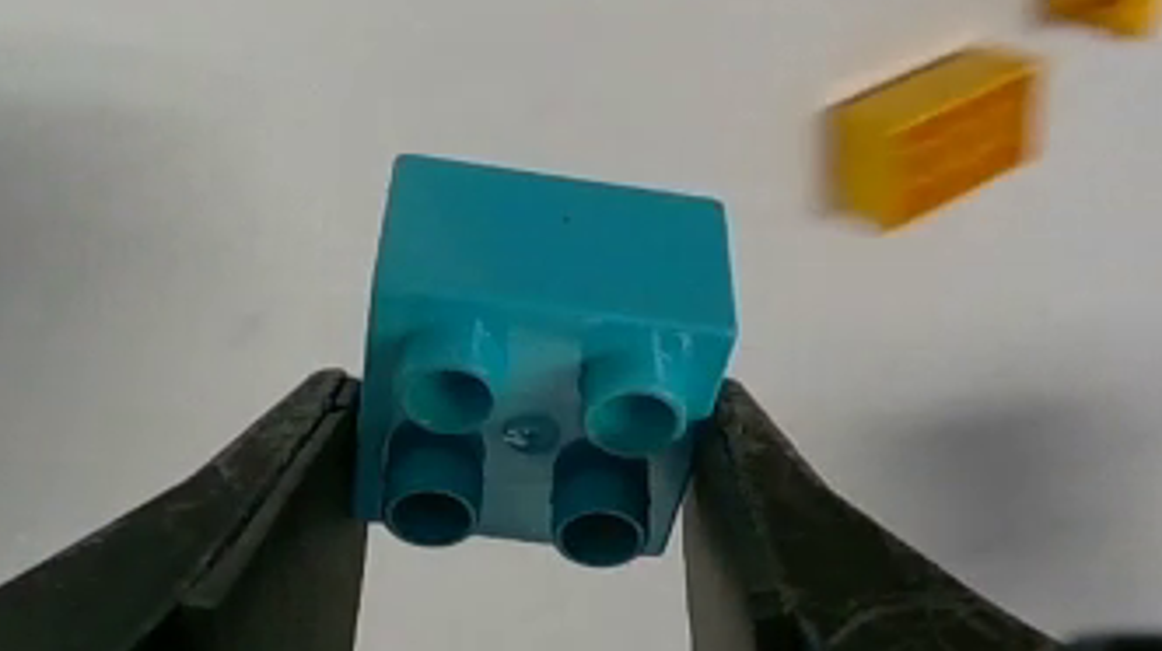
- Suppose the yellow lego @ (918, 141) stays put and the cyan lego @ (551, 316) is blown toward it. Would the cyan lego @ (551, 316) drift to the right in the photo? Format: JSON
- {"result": "yes"}
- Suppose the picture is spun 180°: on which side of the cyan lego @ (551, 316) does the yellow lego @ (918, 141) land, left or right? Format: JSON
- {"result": "left"}
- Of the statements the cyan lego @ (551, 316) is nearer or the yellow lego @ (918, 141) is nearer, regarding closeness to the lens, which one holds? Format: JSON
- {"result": "the cyan lego is nearer"}
